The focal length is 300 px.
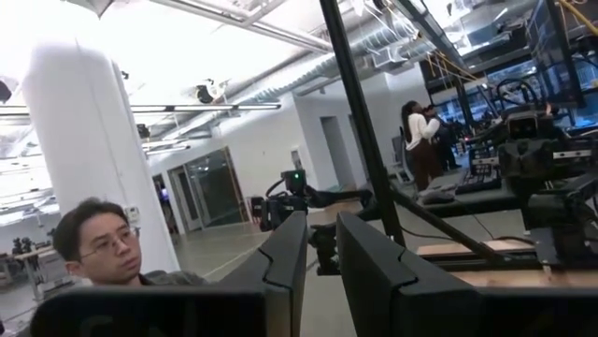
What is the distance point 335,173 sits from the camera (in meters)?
5.713

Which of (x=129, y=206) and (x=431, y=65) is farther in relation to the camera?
(x=431, y=65)

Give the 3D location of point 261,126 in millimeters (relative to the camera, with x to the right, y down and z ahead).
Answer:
(-634, -783, 5502)

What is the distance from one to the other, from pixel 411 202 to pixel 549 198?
0.280m

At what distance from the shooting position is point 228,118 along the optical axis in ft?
18.229

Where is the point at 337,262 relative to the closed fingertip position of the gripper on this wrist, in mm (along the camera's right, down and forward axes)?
(119, 270, 843)

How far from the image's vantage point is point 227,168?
5.546 meters

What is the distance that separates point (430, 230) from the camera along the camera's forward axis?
850mm

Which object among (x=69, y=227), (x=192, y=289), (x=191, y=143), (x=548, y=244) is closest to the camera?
(x=192, y=289)

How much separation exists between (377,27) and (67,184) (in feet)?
12.805

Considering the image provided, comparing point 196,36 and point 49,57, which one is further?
point 196,36

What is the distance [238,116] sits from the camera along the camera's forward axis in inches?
218.00

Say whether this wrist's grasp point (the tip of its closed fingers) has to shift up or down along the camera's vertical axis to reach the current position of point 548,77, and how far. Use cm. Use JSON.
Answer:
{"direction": "up", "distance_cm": 32.9}

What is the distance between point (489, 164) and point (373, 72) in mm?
4932

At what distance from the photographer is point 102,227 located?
77.0cm

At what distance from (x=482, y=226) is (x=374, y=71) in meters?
4.619

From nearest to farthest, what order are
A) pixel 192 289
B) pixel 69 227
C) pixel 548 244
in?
1. pixel 192 289
2. pixel 548 244
3. pixel 69 227

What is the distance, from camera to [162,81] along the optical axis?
161.18 inches

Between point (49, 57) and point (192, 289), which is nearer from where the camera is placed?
point (192, 289)

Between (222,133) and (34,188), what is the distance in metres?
2.977

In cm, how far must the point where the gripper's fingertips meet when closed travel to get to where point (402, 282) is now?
4.8

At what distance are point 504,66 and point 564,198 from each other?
202.58 inches

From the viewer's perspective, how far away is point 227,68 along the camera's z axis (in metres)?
4.372

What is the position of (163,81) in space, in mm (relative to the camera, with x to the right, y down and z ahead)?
(-1805, -1195, 4105)

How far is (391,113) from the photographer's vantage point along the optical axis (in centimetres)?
518.6

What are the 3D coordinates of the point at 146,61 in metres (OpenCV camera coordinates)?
(-1.721, -1.248, 3.470)

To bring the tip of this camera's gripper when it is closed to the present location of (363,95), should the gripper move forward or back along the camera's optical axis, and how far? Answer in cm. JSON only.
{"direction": "forward", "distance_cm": 68.1}
